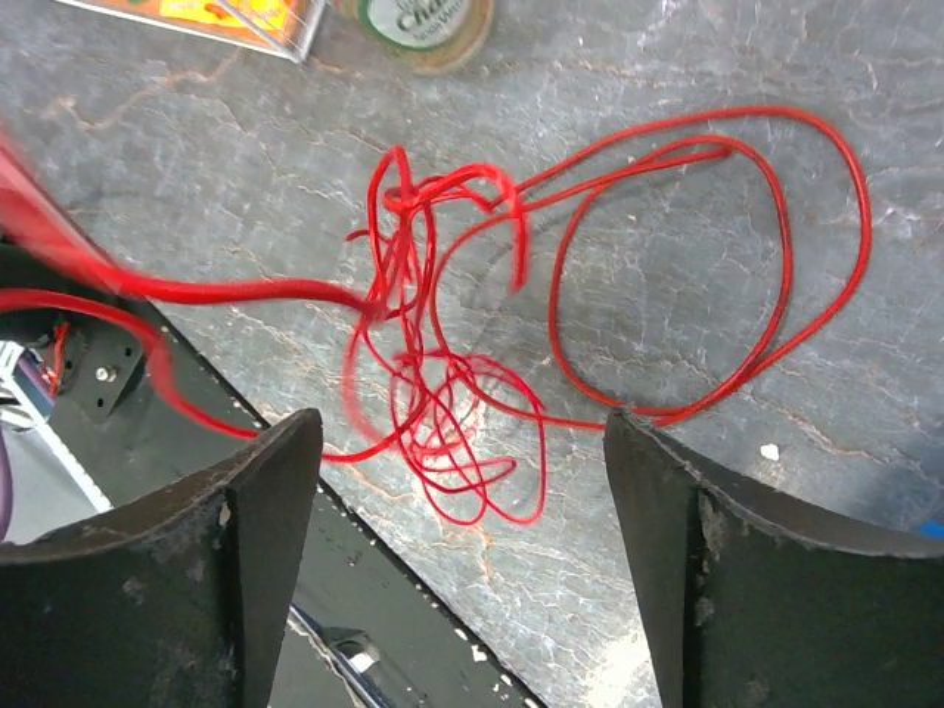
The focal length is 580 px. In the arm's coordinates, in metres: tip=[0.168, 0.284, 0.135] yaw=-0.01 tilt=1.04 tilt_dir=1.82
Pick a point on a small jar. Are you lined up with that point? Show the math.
Small jar: at (434, 36)
Going straight down, the gripper lands at: (567, 420)
Offset right in the image ≈ -0.044 m
Offset up in the image ≈ 0.167 m
Image right, in the arm's axes = (cos(yaw), sin(yaw)) = (cos(-0.01), sin(-0.01)) = (1.000, -0.010)
Image up, in the arm's axes = (-sin(yaw), cos(yaw)) = (0.010, 1.000)
Move = offset right × image right + offset up × image up = -0.044 × (1.000, -0.010) + 0.167 × (0.010, 1.000) = (-0.042, 0.167) m
Goal = tip + move = (0.168, 0.284) + (-0.042, 0.167) = (0.126, 0.451) m
Distance to move = √((-0.042)² + 0.167²) = 0.172 m
Lined up (within 0.02 m)? 0.172 ≥ 0.02, so no
